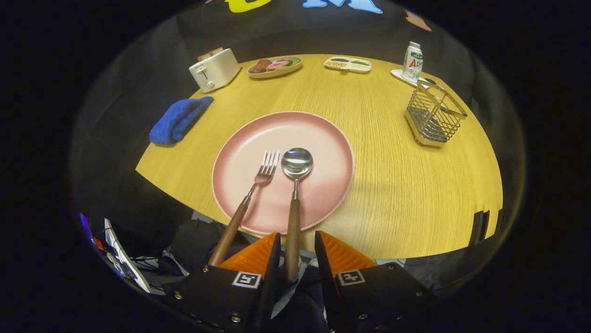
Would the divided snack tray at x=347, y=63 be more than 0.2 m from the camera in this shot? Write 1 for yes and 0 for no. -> 1
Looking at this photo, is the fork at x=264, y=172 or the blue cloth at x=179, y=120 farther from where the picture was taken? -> the blue cloth
